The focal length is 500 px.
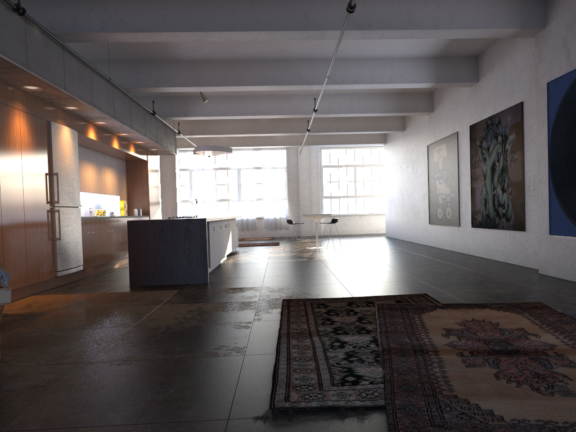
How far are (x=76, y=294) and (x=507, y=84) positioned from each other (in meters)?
7.61

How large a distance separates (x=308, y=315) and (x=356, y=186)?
673 inches

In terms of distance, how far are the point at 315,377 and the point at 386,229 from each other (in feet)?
53.0

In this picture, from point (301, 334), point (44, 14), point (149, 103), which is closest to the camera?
point (301, 334)

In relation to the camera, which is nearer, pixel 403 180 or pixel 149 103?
pixel 149 103

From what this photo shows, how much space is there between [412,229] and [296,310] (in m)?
10.7

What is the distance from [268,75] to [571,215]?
5940 mm

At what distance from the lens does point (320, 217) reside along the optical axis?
13.7 meters

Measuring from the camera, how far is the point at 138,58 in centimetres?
931

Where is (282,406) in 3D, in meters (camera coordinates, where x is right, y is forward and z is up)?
(-0.13, 2.49, -0.90)

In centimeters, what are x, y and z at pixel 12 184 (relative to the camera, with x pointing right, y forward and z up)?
(-370, 621, 52)

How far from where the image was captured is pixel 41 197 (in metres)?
6.96

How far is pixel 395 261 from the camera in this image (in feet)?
31.4

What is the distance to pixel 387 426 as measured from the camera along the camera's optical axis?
2.30 meters

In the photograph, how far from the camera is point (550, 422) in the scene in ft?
7.31

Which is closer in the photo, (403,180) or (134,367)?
(134,367)

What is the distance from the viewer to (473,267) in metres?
8.30

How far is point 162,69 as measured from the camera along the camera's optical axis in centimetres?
950

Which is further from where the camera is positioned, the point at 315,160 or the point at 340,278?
the point at 315,160

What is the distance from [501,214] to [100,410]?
7960mm

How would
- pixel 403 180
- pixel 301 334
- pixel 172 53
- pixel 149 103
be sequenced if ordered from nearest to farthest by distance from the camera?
1. pixel 301 334
2. pixel 172 53
3. pixel 149 103
4. pixel 403 180

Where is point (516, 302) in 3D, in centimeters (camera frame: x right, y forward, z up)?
(211, 507, -77)

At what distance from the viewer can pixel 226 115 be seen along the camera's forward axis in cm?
1247
